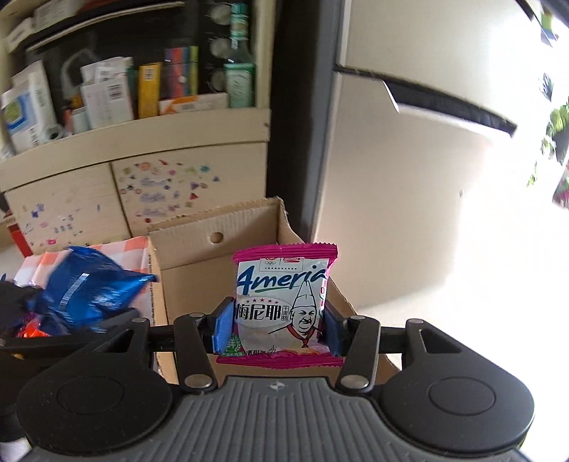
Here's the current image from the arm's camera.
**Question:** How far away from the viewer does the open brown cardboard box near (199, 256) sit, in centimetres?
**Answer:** 37.3

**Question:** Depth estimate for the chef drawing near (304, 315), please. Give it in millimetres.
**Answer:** 126

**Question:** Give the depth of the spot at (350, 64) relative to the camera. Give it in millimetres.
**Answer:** 268

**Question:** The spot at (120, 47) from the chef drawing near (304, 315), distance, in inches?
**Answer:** 19.8

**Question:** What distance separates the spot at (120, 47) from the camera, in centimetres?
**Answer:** 30.4

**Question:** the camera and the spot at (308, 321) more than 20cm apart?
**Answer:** no

